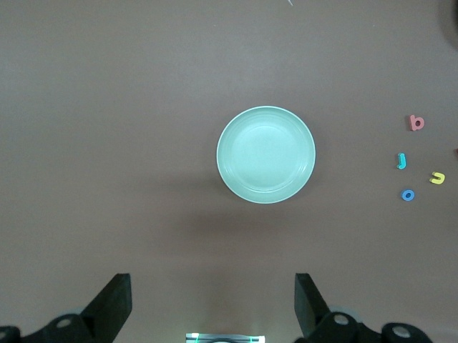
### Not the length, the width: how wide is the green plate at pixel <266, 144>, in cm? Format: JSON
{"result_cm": 19.6}

